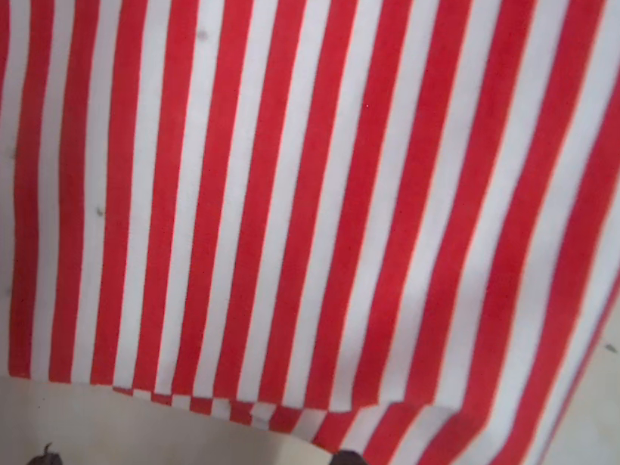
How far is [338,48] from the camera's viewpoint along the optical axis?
104 millimetres

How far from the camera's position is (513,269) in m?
0.119

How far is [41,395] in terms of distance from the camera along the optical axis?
11.8 centimetres

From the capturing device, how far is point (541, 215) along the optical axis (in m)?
0.117

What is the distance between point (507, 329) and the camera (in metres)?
0.119

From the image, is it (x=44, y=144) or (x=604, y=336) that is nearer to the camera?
(x=44, y=144)

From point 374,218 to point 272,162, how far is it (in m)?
0.024

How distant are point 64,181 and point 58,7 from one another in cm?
3.5

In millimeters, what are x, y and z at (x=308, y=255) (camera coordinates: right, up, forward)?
(-1, -4, 114)

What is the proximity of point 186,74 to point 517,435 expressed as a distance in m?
0.099

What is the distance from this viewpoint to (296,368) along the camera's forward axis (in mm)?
121

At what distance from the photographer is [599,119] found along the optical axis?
0.370 feet

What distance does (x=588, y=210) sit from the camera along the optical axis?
11.7cm

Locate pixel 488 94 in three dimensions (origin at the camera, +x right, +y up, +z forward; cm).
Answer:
(3.3, 2.5, 10.9)

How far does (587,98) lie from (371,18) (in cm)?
4.3

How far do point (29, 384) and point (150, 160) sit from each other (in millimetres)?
63

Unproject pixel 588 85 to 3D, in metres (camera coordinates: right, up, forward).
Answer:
(0.050, 0.027, 0.111)

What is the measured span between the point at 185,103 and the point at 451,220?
59 millimetres

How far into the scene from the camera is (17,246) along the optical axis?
10.8 cm
